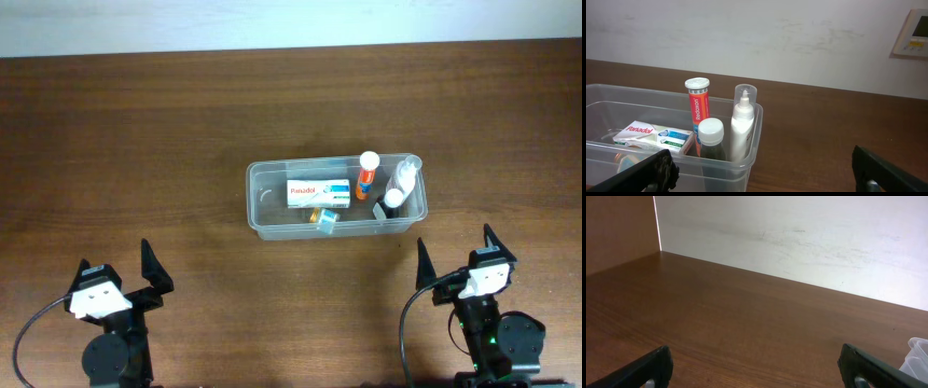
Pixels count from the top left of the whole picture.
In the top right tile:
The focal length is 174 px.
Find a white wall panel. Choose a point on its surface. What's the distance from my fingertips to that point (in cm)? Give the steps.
Where the fingertips would meet: at (755, 159), depth ≈ 9.5 cm
White wall panel: at (912, 32), depth ≈ 48.4 cm
Forward = object depth - fingertip depth = 48.4 - 9.5 = 38.9 cm
Right of the fingertips ≈ 44.1 cm
Down from the fingertips ≈ -21.2 cm
Total distance = √(forward² + right² + down²) = √(38.9² + 44.1² + (-21.2)²) = 62.5 cm
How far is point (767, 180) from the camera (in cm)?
27.8
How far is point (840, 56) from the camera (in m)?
0.556
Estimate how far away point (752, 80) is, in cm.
62.6
